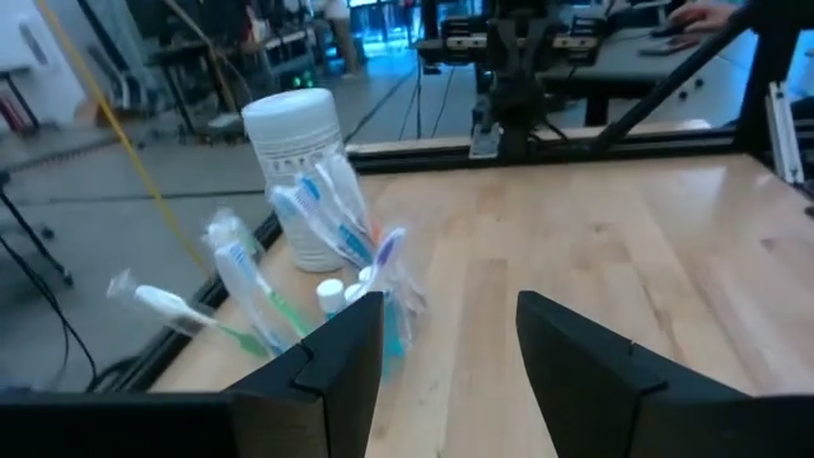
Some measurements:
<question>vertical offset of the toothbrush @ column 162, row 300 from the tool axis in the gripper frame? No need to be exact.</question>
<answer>3 in down</answer>
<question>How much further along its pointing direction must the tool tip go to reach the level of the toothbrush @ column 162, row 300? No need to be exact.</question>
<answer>5 in</answer>
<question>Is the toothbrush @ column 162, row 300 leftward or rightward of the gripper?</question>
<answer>left</answer>
